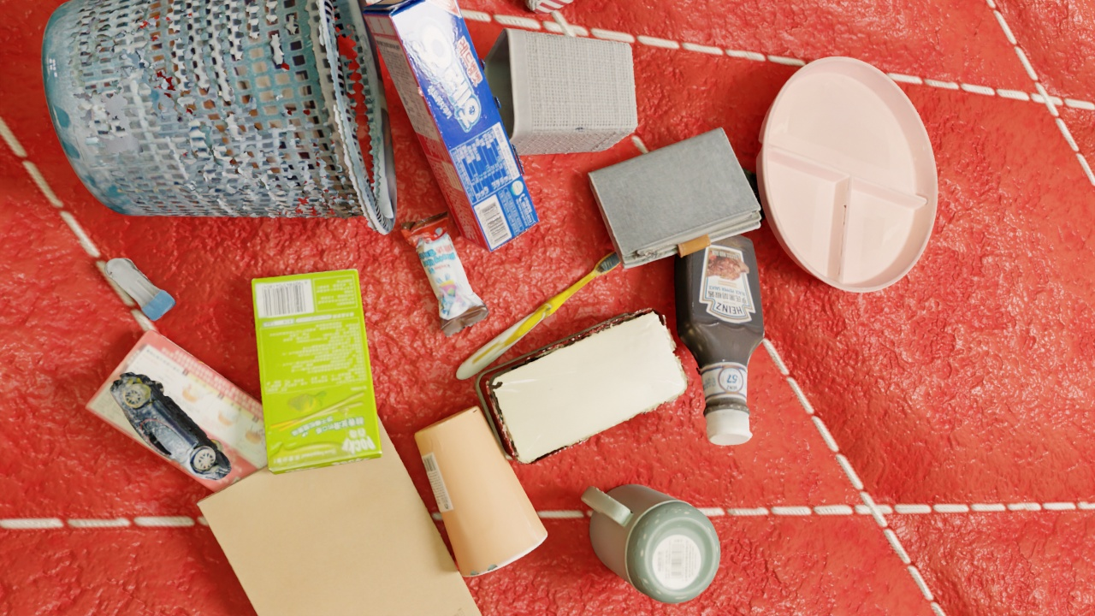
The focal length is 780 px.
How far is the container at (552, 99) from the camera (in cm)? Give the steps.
Opposite edges: (488, 83), (635, 83)
Real span ≈ 12.8 cm
Span in the image = 635 - 488 = 147 px
Depth = focal length · real span / span in the image = 780 · 12.8 / 147 = 67.9 cm
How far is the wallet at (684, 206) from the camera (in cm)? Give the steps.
Opposite edges: (605, 223), (745, 175)
Real span ≈ 13.3 cm
Span in the image = √((745 - 605)² + (223 - 175)²) = 148 px
Depth = focal length · real span / span in the image = 780 · 13.3 / 148 = 70.1 cm
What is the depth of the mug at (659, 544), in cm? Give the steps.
Opposite edges: (581, 496), (719, 565)
Real span ≈ 13.0 cm
Span in the image = √((719 - 581)² + (565 - 496)²) = 154 px
Depth = focal length · real span / span in the image = 780 · 13.0 / 154 = 65.8 cm
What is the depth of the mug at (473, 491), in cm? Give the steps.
Opposite edges: (444, 419), (508, 564)
Real span ≈ 13.2 cm
Span in the image = √((508 - 444)² + (564 - 419)²) = 158 px
Depth = focal length · real span / span in the image = 780 · 13.2 / 158 = 65.2 cm
